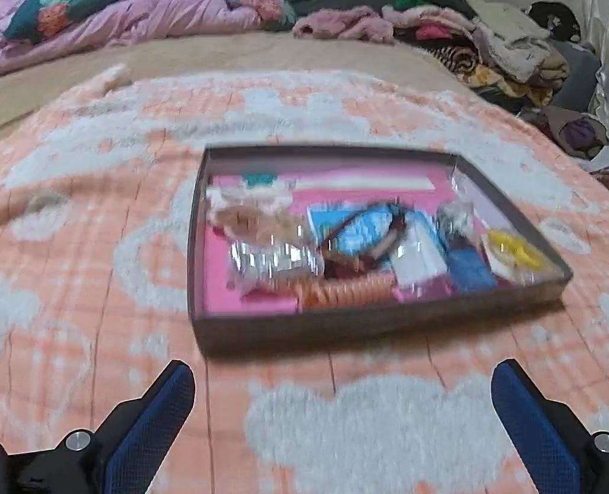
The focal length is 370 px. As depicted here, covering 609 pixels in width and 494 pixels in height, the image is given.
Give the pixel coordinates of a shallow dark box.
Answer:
[282, 328]

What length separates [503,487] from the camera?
162 mm

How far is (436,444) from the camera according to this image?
0.188 m

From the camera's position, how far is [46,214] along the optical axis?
1.001ft

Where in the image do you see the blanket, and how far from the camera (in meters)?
(44, 303), 0.230 meters

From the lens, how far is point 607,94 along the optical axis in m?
1.278

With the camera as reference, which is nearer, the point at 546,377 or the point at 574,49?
the point at 546,377

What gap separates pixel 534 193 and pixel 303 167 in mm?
330

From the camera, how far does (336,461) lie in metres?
0.178

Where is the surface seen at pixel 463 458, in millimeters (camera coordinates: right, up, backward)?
(94, -128, -180)

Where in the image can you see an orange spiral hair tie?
(350, 294)

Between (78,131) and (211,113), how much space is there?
214mm

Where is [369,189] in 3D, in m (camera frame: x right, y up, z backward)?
(0.069, 0.061, -0.384)

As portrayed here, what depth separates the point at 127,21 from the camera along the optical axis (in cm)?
110.6

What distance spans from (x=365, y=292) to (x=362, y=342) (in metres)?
0.034

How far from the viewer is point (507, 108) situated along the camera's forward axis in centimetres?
151.8

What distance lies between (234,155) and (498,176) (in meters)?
0.364

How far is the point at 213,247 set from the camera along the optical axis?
293 mm

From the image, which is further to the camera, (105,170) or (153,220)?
(105,170)

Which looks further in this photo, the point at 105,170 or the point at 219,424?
the point at 105,170
